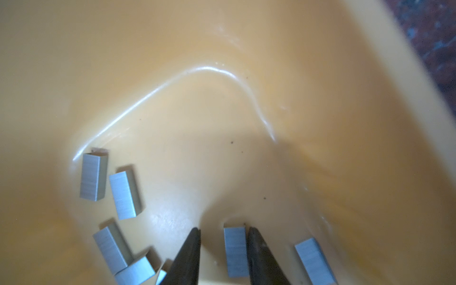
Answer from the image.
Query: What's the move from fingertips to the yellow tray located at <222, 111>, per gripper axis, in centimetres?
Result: right 0.2 cm, then up 6.1 cm, then forward 3.1 cm
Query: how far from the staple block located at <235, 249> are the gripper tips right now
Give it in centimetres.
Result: around 1.2 cm
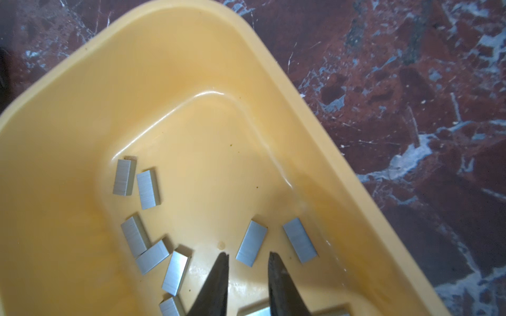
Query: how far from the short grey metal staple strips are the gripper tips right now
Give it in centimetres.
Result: around 3.2 cm
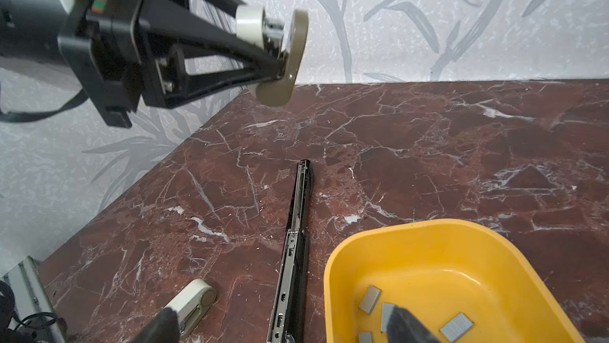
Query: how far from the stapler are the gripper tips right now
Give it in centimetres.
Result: around 24.7 cm
